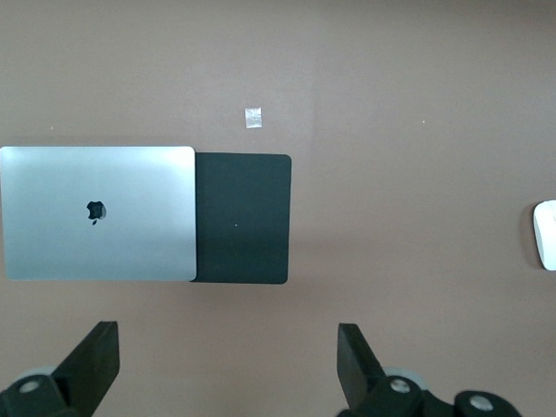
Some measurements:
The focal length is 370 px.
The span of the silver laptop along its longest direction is 30.4 cm.
